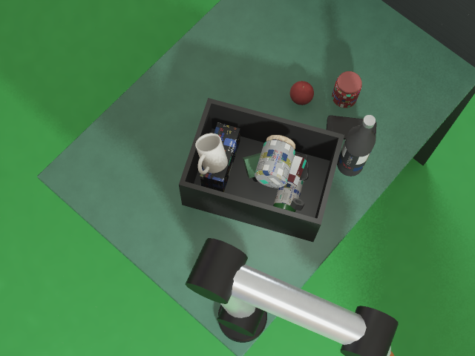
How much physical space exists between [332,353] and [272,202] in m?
0.86

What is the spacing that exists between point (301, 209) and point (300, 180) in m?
0.09

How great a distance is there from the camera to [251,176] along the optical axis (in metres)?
2.00

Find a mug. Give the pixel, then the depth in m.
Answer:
(211,153), 1.930 m

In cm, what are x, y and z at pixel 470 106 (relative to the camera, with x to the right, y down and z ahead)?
(95.3, -29.3, 304.3)

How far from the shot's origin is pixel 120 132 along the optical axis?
7.066ft

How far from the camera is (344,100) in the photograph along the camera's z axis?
2144 mm

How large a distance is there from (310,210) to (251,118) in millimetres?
309

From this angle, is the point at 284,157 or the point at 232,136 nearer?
the point at 284,157

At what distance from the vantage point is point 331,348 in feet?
8.85

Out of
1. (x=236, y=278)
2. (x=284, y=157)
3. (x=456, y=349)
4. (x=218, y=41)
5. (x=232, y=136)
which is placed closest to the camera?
(x=236, y=278)

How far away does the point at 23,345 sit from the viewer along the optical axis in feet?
8.79

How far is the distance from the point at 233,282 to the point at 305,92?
0.78 m

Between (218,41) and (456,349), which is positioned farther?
(456,349)

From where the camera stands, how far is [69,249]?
280.5cm

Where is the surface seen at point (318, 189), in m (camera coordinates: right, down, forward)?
(0.230, 0.033, 2.102)

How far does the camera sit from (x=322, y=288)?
9.094ft

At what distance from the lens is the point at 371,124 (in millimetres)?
1847

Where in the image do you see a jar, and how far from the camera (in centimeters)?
(346, 89), 210.4 centimeters
